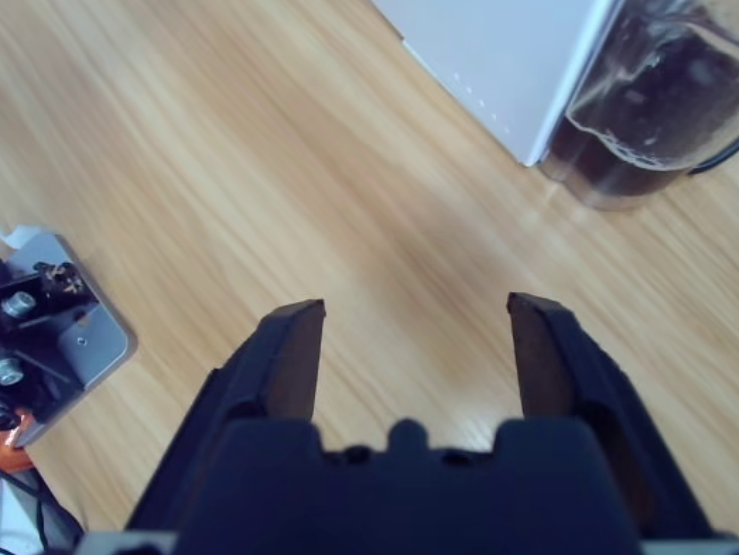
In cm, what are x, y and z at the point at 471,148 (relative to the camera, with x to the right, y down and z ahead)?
(6.8, -8.5, 28.4)

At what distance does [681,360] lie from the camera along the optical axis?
9.29 inches

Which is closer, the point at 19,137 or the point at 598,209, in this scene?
the point at 598,209

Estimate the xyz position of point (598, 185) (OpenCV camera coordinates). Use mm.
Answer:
(133, -54, 241)

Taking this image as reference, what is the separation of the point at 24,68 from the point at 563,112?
1.290ft

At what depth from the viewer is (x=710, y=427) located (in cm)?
22.6

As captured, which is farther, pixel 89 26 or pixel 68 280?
pixel 89 26

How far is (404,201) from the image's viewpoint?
28.4cm

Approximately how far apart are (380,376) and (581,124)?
0.587 feet

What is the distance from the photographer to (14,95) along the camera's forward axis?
34.8 centimetres

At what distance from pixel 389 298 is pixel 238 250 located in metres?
0.107

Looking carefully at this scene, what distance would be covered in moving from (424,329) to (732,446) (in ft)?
0.646

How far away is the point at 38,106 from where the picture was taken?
0.342 meters

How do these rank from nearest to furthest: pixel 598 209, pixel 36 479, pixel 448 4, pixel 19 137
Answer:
pixel 448 4 < pixel 598 209 < pixel 36 479 < pixel 19 137

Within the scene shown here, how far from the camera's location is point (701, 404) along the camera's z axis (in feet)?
0.751

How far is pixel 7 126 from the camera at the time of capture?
0.343 m

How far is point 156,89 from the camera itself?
1.079 ft

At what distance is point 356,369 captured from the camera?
266 millimetres

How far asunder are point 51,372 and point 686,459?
1.284 feet

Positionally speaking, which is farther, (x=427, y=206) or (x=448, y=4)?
(x=427, y=206)

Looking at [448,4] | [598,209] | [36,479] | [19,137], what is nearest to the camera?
[448,4]

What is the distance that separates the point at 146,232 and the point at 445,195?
0.206m

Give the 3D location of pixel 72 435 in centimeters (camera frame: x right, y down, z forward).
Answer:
(-19.7, 10.6, 28.5)
